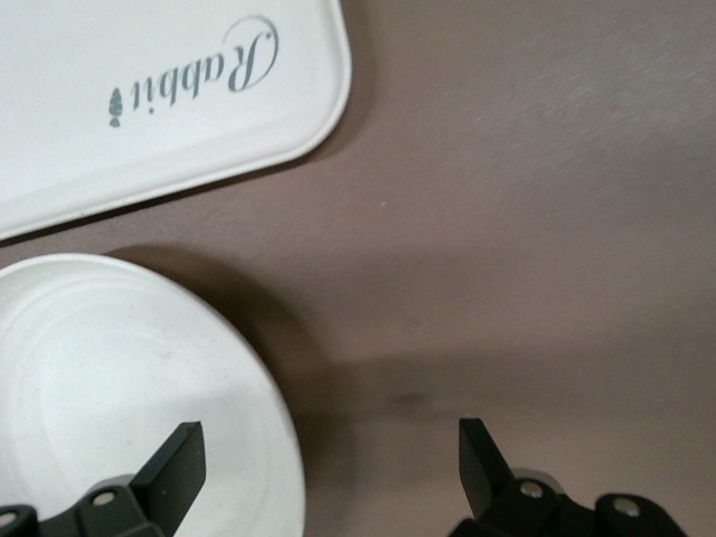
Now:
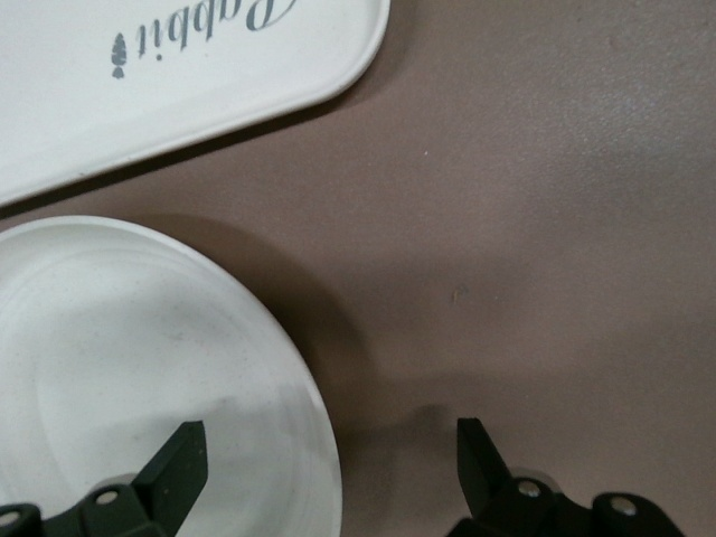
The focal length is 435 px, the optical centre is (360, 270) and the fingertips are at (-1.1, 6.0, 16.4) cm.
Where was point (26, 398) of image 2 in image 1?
[30, 405]
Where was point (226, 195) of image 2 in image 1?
[207, 233]
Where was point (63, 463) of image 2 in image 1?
[63, 463]
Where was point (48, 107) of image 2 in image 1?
[52, 150]
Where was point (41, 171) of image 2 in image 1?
[45, 206]
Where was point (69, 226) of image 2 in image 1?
[68, 261]
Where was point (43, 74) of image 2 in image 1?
[47, 120]
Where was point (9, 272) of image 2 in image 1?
[17, 296]
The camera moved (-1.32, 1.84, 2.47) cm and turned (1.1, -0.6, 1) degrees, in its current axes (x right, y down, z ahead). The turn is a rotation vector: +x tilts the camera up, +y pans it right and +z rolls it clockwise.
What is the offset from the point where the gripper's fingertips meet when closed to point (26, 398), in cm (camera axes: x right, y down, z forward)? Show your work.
Same point in image 1: (30, 405)
Lens distortion: small
Corrected for the turn = (30, 405) rotated by (-1.1, 0.6, -1) degrees = (38, 419)
Parallax in y = 419 - 398 = 21 px
Pixels from centre = 419 - 270 = 149 px
Depth = (focal length · move down - pixels from centre · move ahead) / parallax = (435 · 1.84 - 149 · 2.47) / 21 = (800.4 - 368.03) / 21 = 432.37 / 21 = 20.6 cm
Right of the camera ≈ -16.1 cm
Down from the camera ≈ 6.2 cm
Offset = (right, down, depth) - fingertips = (-16.1, 6.2, 20.6) - (-1.1, 6.0, 16.4) = (-15.0, 0.2, 4.2) cm
Would closing now pinch that exact spot? no
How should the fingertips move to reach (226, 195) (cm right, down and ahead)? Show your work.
Same point in image 1: (207, 233)
Lens distortion: small
Corrected for the turn = (207, 233) rotated by (-1.1, 0.6, -1) degrees = (212, 244)
Parallax in y = 244 - 195 = 49 px
Pixels from centre = 244 - 270 = -26 px
Depth = (focal length · move down - pixels from centre · move ahead) / parallax = (435 · 1.84 - (-26) · 2.47) / 49 = (800.4 - (-64.22)) / 49 = 864.62 / 49 = 17.6 cm
Right of the camera = (x - centre x) · depth / focal length = (226 - 360) · 17.6 / 435 = -5.4 cm
Down from the camera = (y - centre y) · depth / focal length = (195 - 270) · 17.6 / 435 = -3.0 cm
Offset = (right, down, depth) - fingertips = (-5.4, -3.0, 17.6) - (-1.1, 6.0, 16.4) = (-4.3, -9.0, 1.2) cm
Would closing now pinch that exact spot? no
